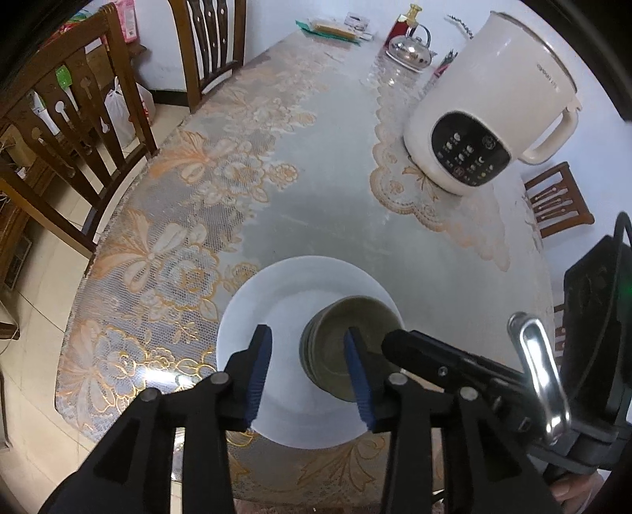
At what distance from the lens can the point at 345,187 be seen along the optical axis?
262 mm

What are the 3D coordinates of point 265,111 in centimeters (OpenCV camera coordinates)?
(-5.6, -21.8, 27.9)

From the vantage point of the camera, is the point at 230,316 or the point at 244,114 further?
the point at 244,114

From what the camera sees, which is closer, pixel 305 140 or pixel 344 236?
pixel 344 236

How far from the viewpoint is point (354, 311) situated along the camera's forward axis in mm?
139

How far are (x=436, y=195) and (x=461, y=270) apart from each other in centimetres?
11.5

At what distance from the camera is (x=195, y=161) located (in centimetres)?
22.7

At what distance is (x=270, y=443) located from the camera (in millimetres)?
160

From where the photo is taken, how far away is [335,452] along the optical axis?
168 millimetres

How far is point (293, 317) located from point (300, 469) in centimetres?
13.8

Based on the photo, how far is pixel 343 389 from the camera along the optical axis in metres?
0.121

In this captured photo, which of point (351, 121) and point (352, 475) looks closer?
point (352, 475)

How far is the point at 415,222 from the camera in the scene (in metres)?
0.274

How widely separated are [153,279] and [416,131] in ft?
1.198

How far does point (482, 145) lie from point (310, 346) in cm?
30.0

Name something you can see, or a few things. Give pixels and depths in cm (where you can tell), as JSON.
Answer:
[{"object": "table", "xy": [316, 206], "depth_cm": 24.3}, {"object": "white plate", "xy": [277, 316], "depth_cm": 17.8}, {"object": "white appliance", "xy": [490, 115]}]

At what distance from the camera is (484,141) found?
0.203 m

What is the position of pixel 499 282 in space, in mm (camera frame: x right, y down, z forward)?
(304, 21, 291)
